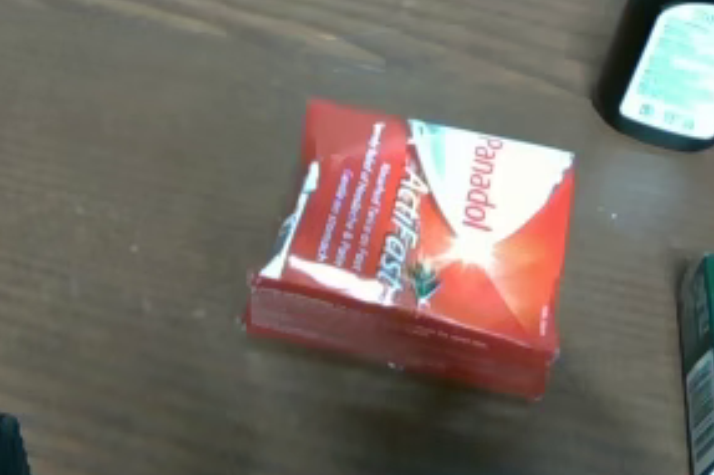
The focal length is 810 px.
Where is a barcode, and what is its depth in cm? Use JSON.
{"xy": [702, 374], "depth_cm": 22.4}
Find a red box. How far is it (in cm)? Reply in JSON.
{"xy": [411, 277], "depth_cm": 21.7}
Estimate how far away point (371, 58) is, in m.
0.316
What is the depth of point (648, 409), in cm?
23.2
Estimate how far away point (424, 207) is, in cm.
22.9
